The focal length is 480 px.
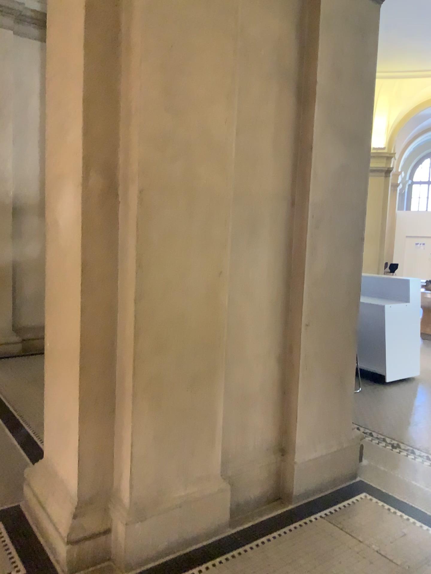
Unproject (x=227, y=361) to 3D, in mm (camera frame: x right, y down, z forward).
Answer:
(67, 441, 2625)

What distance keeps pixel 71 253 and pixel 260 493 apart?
1751 millimetres

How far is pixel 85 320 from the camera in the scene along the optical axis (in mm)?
2188

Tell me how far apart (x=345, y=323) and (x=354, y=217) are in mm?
665

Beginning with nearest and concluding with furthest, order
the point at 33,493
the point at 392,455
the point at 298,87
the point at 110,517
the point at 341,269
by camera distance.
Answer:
the point at 110,517 → the point at 33,493 → the point at 298,87 → the point at 341,269 → the point at 392,455

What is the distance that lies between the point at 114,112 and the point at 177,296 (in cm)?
89

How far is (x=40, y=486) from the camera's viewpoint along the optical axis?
252 cm

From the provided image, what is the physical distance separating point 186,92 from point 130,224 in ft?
2.16

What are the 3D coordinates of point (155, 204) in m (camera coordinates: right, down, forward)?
(-0.27, -0.34, 2.15)

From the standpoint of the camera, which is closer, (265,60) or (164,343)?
(164,343)

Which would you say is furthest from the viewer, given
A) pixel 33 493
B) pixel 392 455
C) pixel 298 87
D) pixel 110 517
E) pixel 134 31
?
pixel 392 455

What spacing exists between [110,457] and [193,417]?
1.45ft

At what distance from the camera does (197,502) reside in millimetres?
2412

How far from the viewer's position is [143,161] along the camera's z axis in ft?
6.93

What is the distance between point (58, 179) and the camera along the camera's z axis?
237 centimetres

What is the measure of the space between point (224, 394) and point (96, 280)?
3.16ft

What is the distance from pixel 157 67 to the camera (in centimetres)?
209

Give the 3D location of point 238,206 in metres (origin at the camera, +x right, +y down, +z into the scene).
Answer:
(0.12, -0.40, 2.55)

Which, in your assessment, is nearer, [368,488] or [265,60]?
[265,60]

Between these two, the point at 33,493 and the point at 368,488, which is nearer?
the point at 33,493

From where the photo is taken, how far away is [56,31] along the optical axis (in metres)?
2.27

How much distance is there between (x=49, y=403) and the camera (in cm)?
259

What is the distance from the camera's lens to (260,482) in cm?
279
